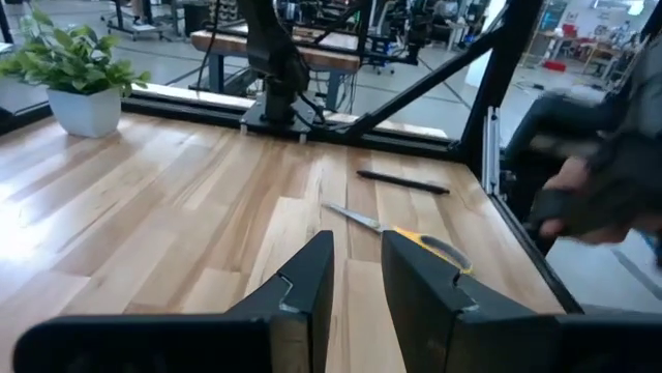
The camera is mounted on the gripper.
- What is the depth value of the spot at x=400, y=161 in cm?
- Its depth is about 61.0cm.
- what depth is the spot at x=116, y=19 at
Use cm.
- I'd estimate 460.4cm.
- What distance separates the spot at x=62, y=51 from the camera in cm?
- Looks like 44.0cm.
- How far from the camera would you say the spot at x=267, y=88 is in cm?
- About 60.2cm from the camera.
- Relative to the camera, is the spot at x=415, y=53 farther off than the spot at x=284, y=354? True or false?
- true
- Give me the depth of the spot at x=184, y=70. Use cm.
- It's about 363.4cm away.
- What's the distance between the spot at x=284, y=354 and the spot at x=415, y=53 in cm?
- Looks like 176.3cm.
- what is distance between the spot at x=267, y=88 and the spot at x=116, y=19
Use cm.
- They're about 539.9cm apart.
